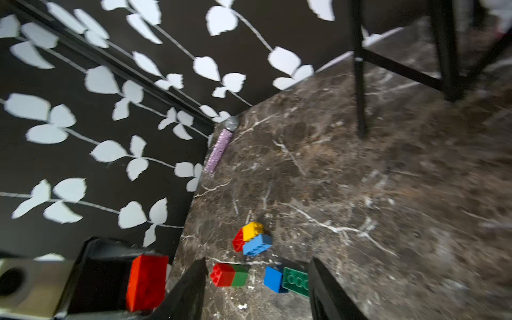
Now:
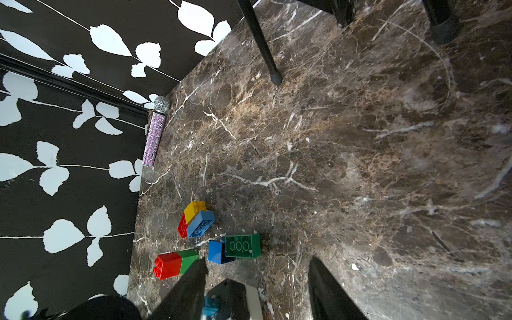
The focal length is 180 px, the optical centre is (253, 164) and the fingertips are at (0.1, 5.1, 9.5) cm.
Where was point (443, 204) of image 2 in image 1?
out of view
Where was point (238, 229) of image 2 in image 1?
[297, 263]
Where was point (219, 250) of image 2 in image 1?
[278, 279]
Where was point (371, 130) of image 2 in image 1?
[474, 215]
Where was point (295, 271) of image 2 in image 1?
out of view
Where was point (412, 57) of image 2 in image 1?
out of view
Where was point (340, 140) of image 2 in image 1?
[432, 213]
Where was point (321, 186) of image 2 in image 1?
[403, 254]
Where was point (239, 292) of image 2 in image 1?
out of view
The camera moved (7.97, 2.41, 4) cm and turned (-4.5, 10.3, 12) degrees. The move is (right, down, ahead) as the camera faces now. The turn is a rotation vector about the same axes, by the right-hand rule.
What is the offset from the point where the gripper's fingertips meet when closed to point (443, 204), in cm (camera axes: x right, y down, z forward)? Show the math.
In image 1: out of view, so can't triangulate
Depth ≈ 16.3 cm
Right of the camera ≈ 17.4 cm
Down from the camera ≈ 3.4 cm
From the fingertips = (right, down, depth) - fingertips = (17.4, 3.4, 16.3) - (0.1, 5.1, 9.5) = (17.3, -1.7, 6.8) cm
Between the fingers? no
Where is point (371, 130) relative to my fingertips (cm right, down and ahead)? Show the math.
In image 1: (474, 215)
Lens distortion: small
Without the rotation = (474, 215) rotated by (4.5, -10.3, -12) degrees = (409, 157)
Parallax in x = 409 - 371 = 38 px
Pixels from centre = 409 - 253 = 156 px
Depth = (focal length * move right - pixels from centre * move ahead) / parallax = (180 * 7.97 - 156 * 4) / 38 = (1434.6 - 624) / 38 = 810.6 / 38 = 21.3 cm
Right of the camera ≈ 14.1 cm
Down from the camera ≈ -3.8 cm
From the fingertips = (right, down, depth) - fingertips = (14.1, -3.8, 21.3) - (0.1, 5.1, 9.5) = (14.0, -8.9, 11.8) cm
Between the fingers? no
